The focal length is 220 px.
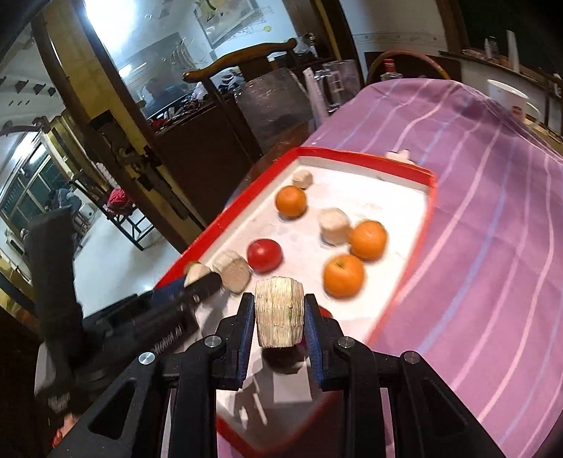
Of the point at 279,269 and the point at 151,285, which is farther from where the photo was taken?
the point at 151,285

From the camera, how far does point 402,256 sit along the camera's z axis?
6.77 inches

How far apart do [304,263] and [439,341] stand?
0.455 feet

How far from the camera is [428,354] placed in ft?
0.369

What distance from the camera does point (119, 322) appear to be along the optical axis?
13.0cm

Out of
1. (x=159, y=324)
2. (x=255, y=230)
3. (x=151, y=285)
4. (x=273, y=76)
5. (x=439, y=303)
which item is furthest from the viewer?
(x=151, y=285)

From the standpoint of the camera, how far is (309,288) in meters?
0.184

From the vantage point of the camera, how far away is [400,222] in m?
0.197

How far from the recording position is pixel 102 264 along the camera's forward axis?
1984mm

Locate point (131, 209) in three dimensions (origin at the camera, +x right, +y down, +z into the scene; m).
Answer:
(-1.297, -0.190, 1.593)

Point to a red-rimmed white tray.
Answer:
(429,196)

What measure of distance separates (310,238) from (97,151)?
1.114 m

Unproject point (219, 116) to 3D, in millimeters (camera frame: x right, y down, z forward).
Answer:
(-294, -547, 932)

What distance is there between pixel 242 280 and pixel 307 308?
10.5 cm

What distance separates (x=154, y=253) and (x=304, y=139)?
5.610 feet

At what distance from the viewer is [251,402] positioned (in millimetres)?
128

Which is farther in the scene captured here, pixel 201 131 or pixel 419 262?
pixel 201 131

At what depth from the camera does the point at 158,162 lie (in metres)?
0.973
